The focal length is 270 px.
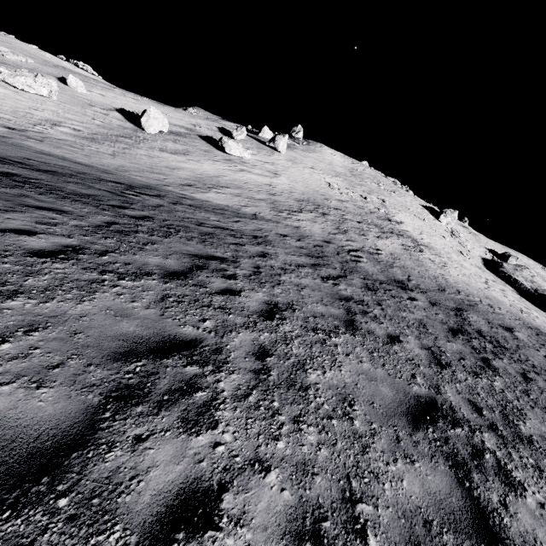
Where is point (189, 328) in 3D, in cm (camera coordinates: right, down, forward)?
(-129, 85, 422)

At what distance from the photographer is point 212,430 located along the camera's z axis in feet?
9.07

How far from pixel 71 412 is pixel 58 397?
0.71ft

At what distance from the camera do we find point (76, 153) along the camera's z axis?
50.8ft

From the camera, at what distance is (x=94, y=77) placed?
40.3 metres

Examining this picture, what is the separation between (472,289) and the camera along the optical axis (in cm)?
1755

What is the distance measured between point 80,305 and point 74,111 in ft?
86.6

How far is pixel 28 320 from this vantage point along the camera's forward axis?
3264 millimetres

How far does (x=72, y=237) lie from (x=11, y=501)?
520cm

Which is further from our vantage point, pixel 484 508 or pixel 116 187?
pixel 116 187

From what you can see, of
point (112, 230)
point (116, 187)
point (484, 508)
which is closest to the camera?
point (484, 508)

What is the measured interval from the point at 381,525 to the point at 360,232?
65.1ft

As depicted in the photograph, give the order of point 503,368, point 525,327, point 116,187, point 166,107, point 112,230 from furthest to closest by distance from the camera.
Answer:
1. point 166,107
2. point 525,327
3. point 116,187
4. point 503,368
5. point 112,230

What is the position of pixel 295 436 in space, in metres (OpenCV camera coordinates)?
(0.25, 1.83, 3.05)

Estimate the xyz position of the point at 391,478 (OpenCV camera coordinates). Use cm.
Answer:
(129, 224, 297)

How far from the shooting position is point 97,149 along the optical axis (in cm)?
1758

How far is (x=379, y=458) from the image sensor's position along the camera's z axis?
3.17 m

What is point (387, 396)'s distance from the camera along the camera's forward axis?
4371mm

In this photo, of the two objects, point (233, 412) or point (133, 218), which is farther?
point (133, 218)

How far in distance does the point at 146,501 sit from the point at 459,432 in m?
4.39

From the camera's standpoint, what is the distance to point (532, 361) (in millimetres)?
8969

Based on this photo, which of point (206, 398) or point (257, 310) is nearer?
point (206, 398)

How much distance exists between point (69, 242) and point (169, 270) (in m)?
1.98
